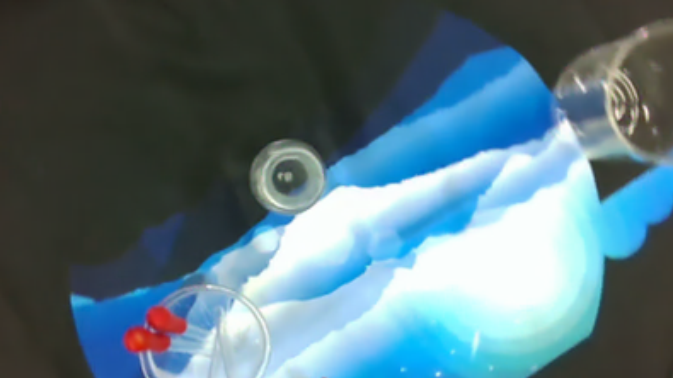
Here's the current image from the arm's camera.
measured depth of point [143, 5]:
50cm
point [629, 176] range from camera:
55cm
point [266, 79] distance from viewpoint:
51cm
depth of point [94, 220]:
50cm
range point [237, 331] to point [143, 5]:
22cm
camera range to point [126, 171]:
50cm
point [237, 331] range from camera:
52cm
